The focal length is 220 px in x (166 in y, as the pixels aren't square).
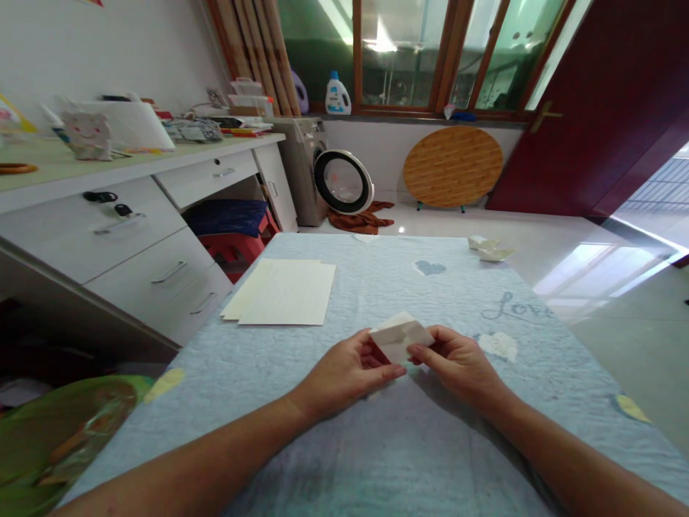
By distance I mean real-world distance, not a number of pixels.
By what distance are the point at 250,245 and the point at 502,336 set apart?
891mm

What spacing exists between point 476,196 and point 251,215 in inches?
76.27

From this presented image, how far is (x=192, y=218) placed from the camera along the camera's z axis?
36.11 inches

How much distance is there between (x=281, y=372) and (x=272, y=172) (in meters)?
1.16

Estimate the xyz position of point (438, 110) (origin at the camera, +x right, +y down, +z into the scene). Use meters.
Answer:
(0.723, -1.511, 1.586)

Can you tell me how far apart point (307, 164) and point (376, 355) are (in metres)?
1.46

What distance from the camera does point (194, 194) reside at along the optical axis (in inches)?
28.36

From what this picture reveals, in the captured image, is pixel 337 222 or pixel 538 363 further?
pixel 337 222

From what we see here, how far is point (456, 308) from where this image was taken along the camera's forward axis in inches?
15.20

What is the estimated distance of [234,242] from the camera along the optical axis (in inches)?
38.19

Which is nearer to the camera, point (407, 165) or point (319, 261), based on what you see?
point (319, 261)

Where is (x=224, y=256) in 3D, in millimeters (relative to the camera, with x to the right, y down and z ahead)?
(-679, -21, 1410)

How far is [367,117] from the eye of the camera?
1.62 meters

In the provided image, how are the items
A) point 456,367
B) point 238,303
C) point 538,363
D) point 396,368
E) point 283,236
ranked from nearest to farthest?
point 456,367, point 396,368, point 538,363, point 238,303, point 283,236

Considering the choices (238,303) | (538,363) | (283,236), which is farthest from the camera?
(283,236)

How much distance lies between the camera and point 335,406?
227 millimetres

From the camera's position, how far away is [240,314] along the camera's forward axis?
404 mm

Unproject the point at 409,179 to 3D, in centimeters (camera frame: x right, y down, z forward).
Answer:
(55.7, -89.6, 182.9)

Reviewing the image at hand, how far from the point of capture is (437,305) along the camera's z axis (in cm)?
39.6

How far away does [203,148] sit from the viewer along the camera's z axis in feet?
2.44

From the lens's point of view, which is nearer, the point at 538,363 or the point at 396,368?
the point at 396,368

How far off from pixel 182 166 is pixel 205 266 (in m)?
0.40

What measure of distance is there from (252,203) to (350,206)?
635 millimetres
